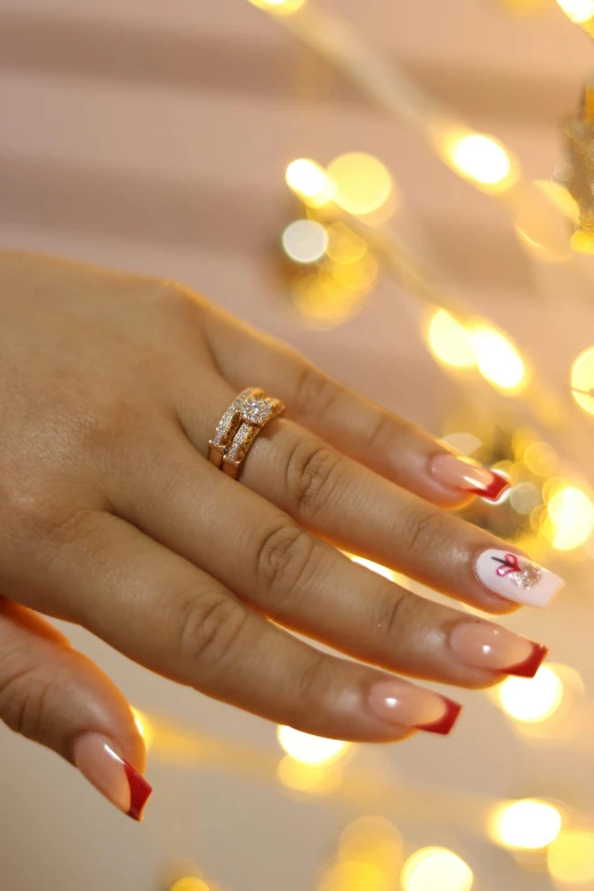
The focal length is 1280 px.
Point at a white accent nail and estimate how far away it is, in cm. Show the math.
Location: (517, 578)
Opposite edges: (477, 562), (555, 593)
Span in pixels = √((555 − 477)² + (593 − 562)²) = 84 px
True span ≈ 1.4 cm
Depth = focal length × true span / span in pixels = 1280 × 1.4 / 84 = 21.3 cm
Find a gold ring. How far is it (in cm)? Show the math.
Location: (241, 428)
Opposite edges: (216, 467), (264, 393)
Span in pixels = √((264 − 216)² + (467 − 393)²) = 88 px
True span ≈ 1.7 cm
Depth = focal length × true span / span in pixels = 1280 × 1.7 / 88 = 24.7 cm
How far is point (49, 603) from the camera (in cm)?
22.6
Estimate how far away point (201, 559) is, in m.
0.23
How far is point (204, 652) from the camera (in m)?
0.21
